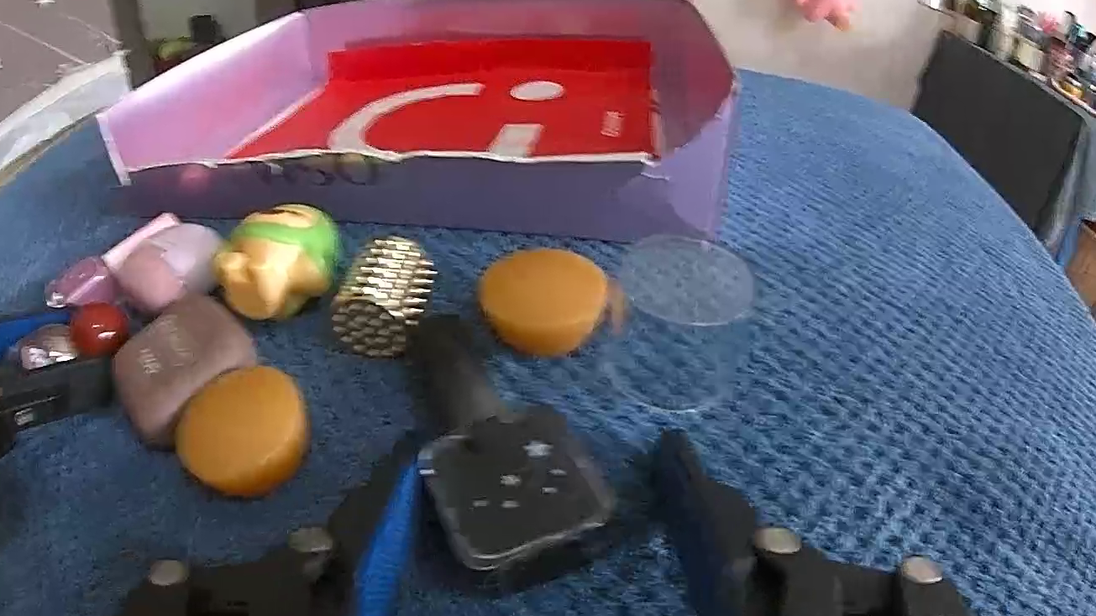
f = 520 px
What depth does the camera see the green toy at? Reply in plain English. -> Somewhere near 14.7 cm.
What is the length of the gold studded cylinder at its widest or tallest, whichever is longer? Reply in plain English. -> 4.0 cm.
Depth-wise, which is further back, the gold studded cylinder or the black nail polish bottle? Reply in plain English. -> the gold studded cylinder
